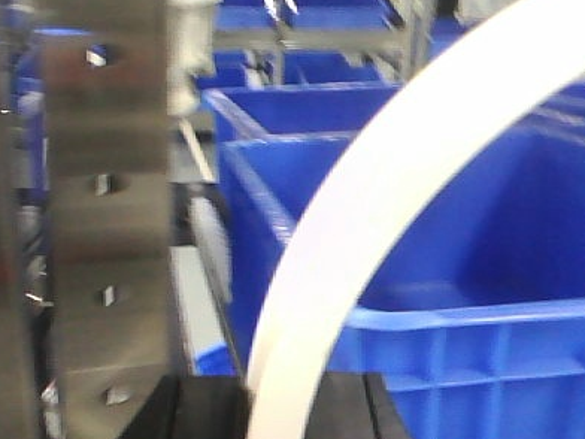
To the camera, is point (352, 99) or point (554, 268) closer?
point (554, 268)

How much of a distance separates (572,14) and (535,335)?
232mm

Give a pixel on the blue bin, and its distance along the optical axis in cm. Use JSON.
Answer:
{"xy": [542, 338], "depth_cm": 30.4}

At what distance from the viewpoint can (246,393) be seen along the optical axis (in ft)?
0.329

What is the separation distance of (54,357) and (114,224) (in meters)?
0.061

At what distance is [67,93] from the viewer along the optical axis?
0.812ft

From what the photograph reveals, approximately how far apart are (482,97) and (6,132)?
0.190 meters

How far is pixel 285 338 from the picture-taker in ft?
0.321

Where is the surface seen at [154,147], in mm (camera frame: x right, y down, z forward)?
(-49, -26, 261)

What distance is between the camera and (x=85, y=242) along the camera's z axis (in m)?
0.269

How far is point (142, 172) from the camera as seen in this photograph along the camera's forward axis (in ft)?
0.866

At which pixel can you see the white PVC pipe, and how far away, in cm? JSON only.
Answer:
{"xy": [393, 187], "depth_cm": 9.4}

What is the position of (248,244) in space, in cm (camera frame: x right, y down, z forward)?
(-3.1, 1.8, 52.1)

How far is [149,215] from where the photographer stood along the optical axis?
271 mm

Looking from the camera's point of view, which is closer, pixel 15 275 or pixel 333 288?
pixel 333 288

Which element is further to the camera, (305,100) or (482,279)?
(305,100)

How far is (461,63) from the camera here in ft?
0.308

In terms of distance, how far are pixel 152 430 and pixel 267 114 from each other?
42.17 inches

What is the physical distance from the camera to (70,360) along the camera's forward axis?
0.284 metres
